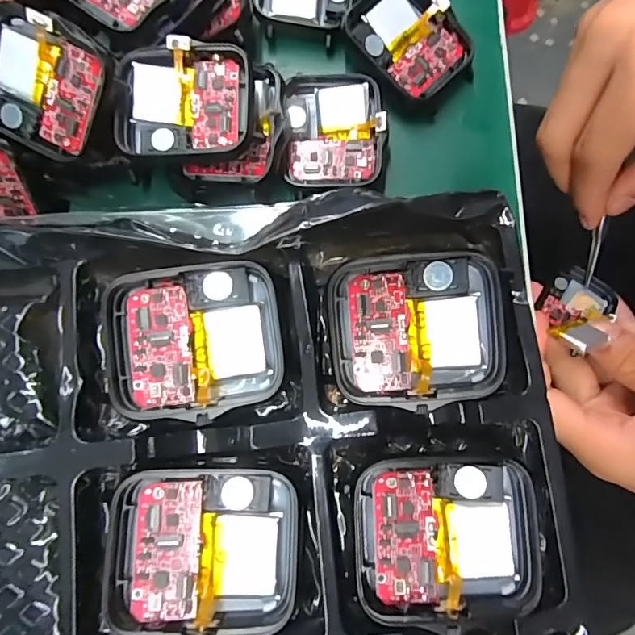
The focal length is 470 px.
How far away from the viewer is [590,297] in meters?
0.246

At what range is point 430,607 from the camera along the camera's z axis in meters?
0.107

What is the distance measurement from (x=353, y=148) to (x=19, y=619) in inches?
6.44

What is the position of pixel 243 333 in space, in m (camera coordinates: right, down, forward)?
(-0.019, 0.004, 0.123)

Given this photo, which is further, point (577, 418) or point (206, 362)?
point (577, 418)

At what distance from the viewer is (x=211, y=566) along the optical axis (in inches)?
4.44

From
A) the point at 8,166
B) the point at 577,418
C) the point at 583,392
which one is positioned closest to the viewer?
the point at 8,166

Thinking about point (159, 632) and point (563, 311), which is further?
point (563, 311)

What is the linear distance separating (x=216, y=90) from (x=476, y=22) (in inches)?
4.23

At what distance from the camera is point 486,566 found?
10.9 cm

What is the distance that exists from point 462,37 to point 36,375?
177mm

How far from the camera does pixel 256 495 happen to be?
0.374 ft

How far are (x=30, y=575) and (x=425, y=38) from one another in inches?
8.00

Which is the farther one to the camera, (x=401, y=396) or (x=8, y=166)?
(x=8, y=166)

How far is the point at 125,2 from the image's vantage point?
159mm

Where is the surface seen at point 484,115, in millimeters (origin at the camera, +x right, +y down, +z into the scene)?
(64, -77, 174)

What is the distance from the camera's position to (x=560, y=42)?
3.007 feet

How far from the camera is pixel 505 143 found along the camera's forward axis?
173 mm

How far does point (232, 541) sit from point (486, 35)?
0.196 meters

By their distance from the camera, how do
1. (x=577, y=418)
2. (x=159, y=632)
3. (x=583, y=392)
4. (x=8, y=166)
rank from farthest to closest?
(x=583, y=392), (x=577, y=418), (x=8, y=166), (x=159, y=632)

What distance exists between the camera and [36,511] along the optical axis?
11.8 cm

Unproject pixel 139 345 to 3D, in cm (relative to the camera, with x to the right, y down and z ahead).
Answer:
(-4.4, 0.7, 12.1)

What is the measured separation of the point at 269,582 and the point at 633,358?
189mm
